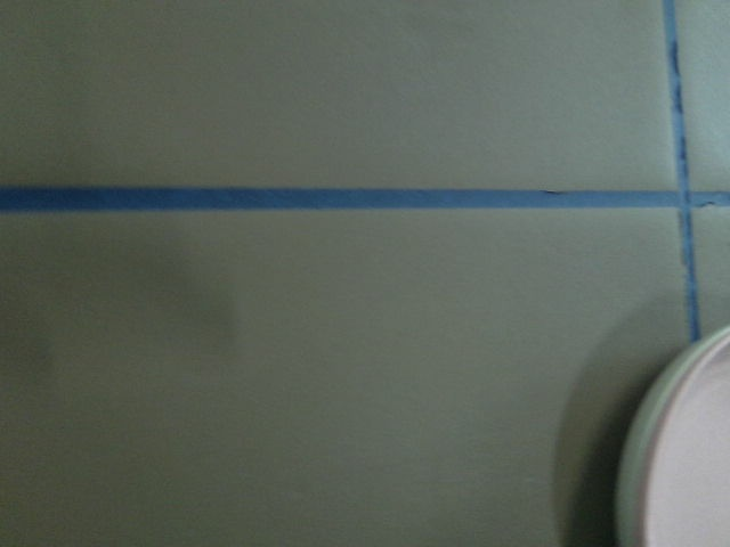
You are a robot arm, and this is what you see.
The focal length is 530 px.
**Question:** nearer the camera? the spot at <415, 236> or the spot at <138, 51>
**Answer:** the spot at <138, 51>

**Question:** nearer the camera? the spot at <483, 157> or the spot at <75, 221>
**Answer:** the spot at <75, 221>

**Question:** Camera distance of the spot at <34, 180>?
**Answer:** about 220 millimetres

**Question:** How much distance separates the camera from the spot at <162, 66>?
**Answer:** about 236 millimetres

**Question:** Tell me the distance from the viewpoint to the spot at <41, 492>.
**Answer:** about 220 millimetres

